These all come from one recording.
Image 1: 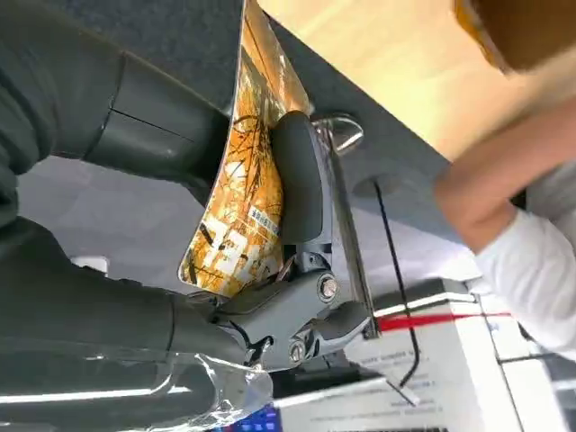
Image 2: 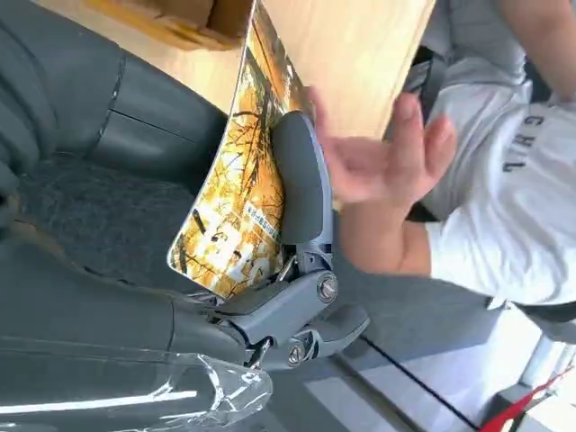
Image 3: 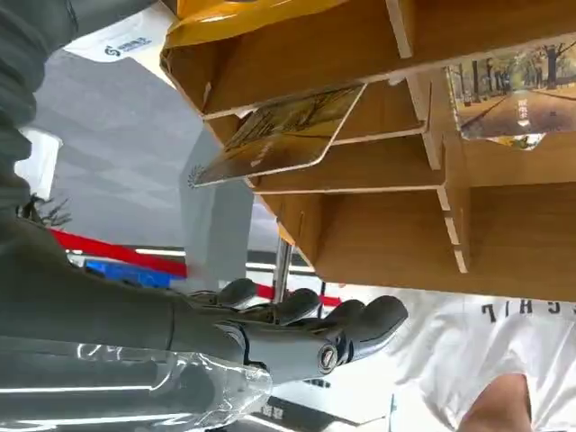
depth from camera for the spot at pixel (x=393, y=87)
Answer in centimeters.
16.0 cm
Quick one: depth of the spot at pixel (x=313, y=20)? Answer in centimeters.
16.3 cm
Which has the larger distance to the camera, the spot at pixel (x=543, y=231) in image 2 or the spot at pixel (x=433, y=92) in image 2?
the spot at pixel (x=433, y=92) in image 2
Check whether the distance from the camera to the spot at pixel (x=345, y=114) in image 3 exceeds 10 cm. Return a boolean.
true
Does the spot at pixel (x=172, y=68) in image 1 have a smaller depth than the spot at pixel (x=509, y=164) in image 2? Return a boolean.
false
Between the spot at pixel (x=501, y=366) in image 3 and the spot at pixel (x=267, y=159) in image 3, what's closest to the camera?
the spot at pixel (x=267, y=159) in image 3
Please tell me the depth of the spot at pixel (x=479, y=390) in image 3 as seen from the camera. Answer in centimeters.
69.6 cm
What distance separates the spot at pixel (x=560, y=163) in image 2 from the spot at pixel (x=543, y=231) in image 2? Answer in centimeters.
13.7 cm
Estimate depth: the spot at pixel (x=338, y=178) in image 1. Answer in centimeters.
180.6 cm
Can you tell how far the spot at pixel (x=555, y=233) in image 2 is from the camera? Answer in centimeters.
60.6 cm
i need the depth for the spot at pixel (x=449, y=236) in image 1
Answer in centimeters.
387.3 cm
